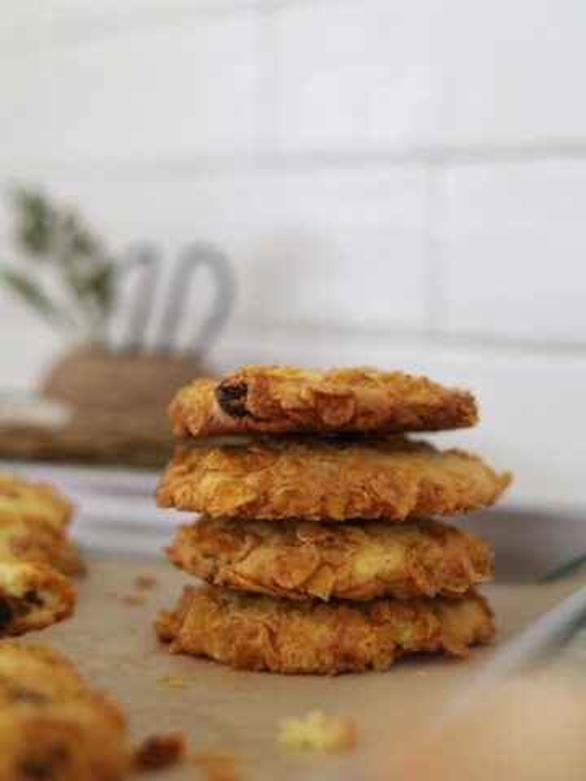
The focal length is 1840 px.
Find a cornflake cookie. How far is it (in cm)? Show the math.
Location: (329, 479)
Edges: (163, 479), (508, 479)
Size in pixels = 508 − 163 = 345 px
Real size ≈ 7.5 cm
Distance from the camera = focal length × real size ÷ size in pixels = 1840 × 7.5 ÷ 345 = 40.0 cm
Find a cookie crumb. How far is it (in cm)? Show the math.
Location: (318, 733)
Edges: (280, 729), (355, 734)
Size in pixels = √((355 − 280)² + (734 − 729)²) = 75 px
Real size ≈ 1.4 cm
Distance from the camera = focal length × real size ÷ size in pixels = 1840 × 1.4 ÷ 75 = 34.3 cm
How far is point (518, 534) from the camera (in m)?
0.49
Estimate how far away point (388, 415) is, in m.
0.39
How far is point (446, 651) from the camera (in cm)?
41.0
